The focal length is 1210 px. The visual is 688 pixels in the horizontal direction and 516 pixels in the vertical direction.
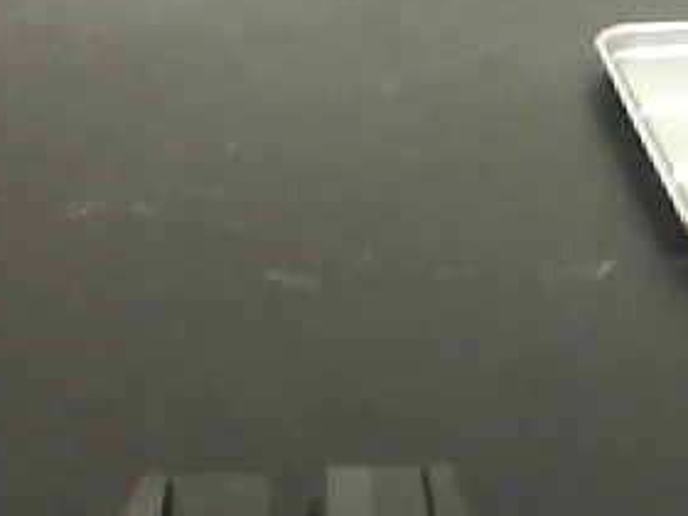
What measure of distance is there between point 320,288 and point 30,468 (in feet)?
0.334

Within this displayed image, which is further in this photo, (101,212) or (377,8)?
(377,8)

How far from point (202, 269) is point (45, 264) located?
0.049m

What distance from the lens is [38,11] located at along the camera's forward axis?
0.519 m

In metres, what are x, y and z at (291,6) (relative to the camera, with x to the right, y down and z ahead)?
(-0.023, -0.109, 0.521)

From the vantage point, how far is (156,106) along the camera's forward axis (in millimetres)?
450

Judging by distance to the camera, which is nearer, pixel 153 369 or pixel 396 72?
pixel 153 369

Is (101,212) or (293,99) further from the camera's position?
(293,99)

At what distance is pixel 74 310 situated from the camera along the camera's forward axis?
35.1 cm

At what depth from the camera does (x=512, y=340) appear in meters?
0.340

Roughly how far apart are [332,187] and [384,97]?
66 mm

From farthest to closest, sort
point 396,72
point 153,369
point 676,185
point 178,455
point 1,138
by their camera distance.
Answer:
1. point 396,72
2. point 1,138
3. point 676,185
4. point 153,369
5. point 178,455

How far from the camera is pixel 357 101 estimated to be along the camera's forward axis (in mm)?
451

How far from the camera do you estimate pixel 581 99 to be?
450mm

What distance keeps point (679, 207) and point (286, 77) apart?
164 millimetres

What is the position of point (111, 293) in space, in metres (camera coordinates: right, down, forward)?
(-0.069, 0.011, 0.358)

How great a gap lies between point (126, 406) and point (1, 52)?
0.223 m

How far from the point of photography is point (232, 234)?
15.04 inches

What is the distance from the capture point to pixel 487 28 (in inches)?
19.67

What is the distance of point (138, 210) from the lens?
15.50 inches

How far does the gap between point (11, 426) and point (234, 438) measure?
0.193 feet

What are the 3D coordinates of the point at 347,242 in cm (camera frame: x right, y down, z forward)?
(0.1, -0.5, 37.9)

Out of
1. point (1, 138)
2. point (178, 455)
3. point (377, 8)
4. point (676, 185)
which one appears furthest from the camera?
point (377, 8)
